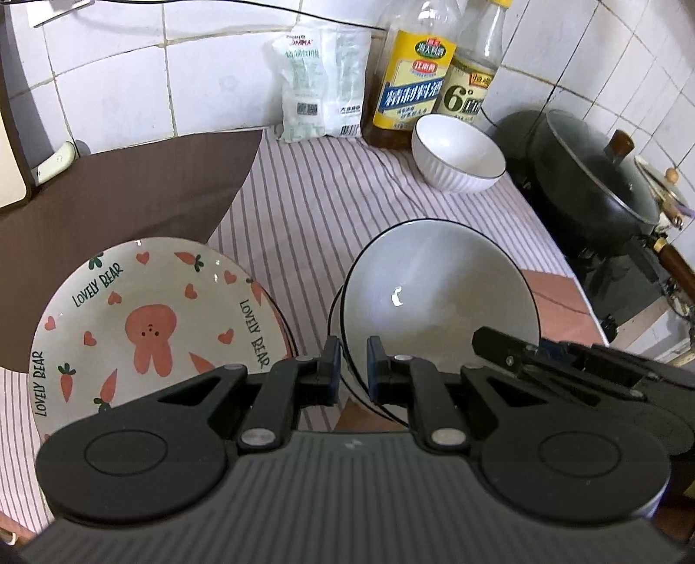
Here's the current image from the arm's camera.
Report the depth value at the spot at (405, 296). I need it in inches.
Around 7.9 in

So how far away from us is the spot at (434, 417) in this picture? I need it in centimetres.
Around 6.7 cm

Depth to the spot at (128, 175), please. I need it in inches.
Around 11.6 in

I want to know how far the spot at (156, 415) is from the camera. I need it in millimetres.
Around 60 mm

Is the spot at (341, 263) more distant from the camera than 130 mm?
Yep

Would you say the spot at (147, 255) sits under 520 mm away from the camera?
Yep

